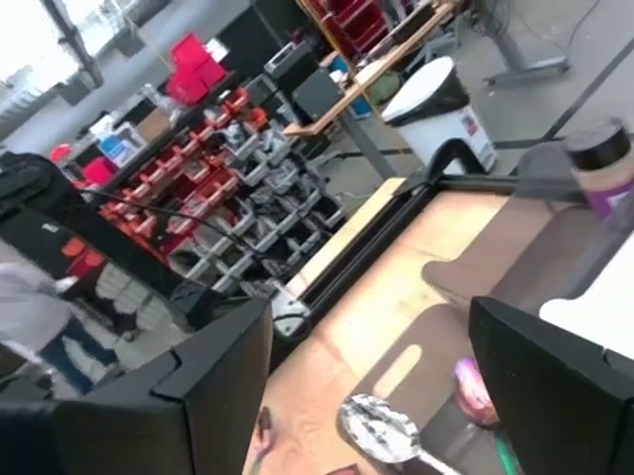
Could you estimate how far the surface at [152, 193] is from the camera?
7.1 feet from the camera.
What's the distance from my viewpoint to the surface at [424, 329]?
About 1.2 feet.
Estimate the depth separation of the surface at [412, 122] relative to the surface at [626, 197].
My estimate is 5.8 feet.
What distance separates the surface at [346, 217] from the camera?
The camera is 8.0 feet from the surface at [346, 217].
